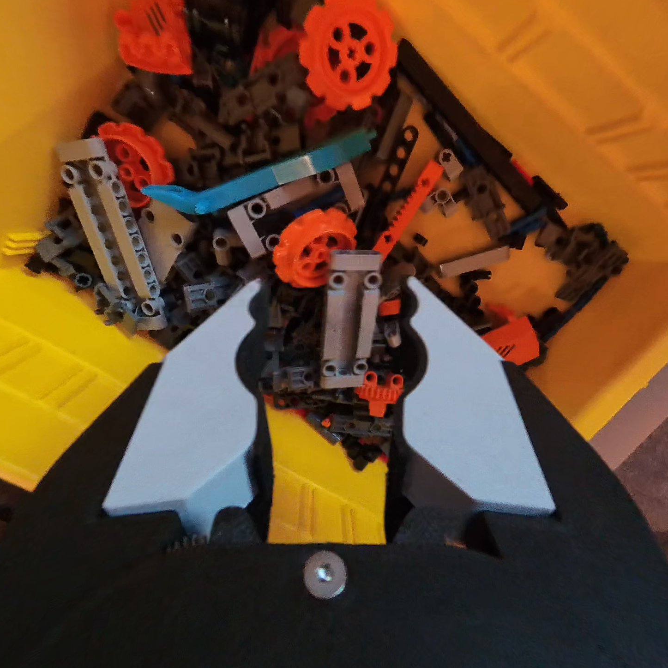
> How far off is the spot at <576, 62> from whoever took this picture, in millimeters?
113 millimeters
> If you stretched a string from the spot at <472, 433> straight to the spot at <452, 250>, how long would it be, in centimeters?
14.6 centimeters
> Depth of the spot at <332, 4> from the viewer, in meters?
0.133 meters
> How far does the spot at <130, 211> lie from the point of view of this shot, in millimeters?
166 millimeters
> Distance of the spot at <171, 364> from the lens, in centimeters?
9.3 centimeters
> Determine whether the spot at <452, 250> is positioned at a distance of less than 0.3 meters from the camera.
yes
